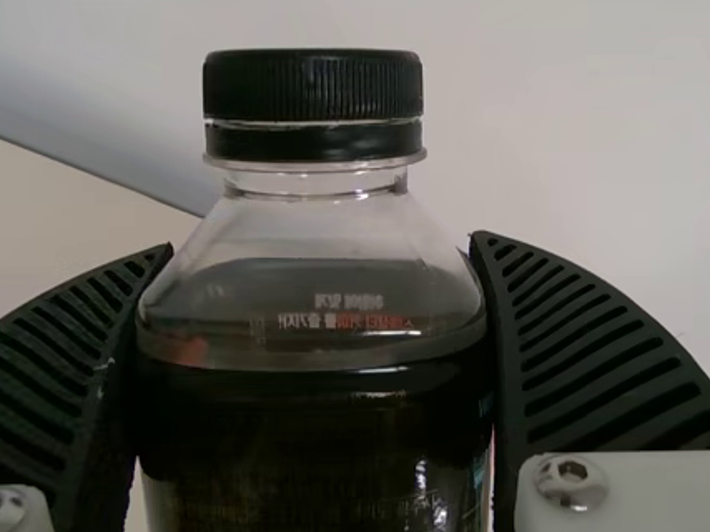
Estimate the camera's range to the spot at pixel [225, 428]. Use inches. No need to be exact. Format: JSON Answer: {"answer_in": 3}
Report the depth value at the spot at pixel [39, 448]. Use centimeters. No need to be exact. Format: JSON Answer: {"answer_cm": 8}
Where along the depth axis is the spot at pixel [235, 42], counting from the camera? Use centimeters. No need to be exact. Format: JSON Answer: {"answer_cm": 53}
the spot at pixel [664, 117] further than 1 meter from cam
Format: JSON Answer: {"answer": false}
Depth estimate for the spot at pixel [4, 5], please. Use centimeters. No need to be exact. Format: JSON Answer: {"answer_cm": 48}
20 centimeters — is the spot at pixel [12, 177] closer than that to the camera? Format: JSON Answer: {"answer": false}
